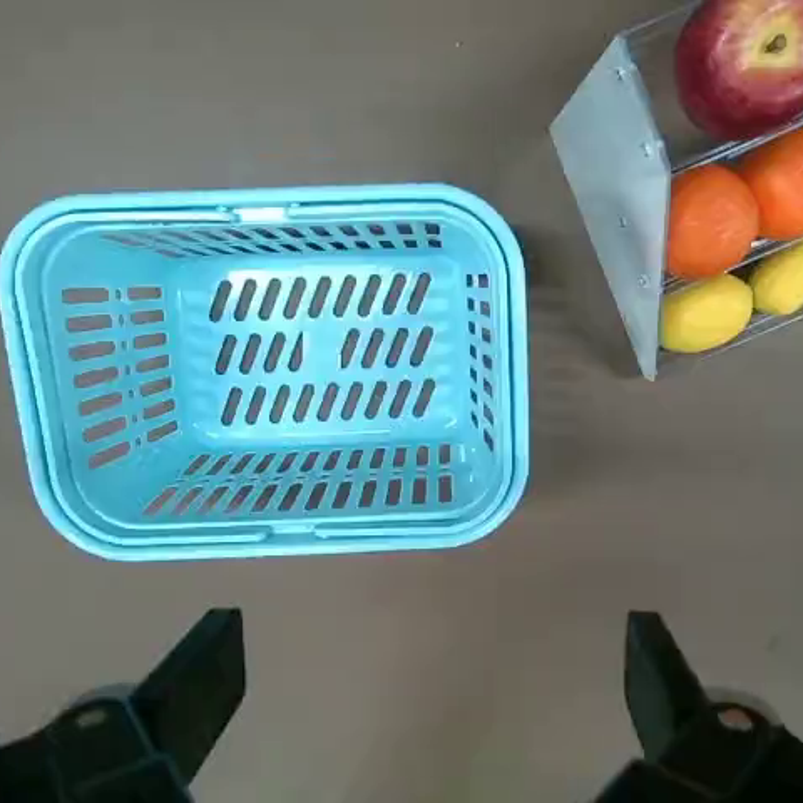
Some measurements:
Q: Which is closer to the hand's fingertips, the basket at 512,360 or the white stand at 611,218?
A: basket
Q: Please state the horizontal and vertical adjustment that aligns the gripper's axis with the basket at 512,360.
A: right 2.9 cm, up 4.9 cm
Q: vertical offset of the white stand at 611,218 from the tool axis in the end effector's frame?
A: up 15.3 cm
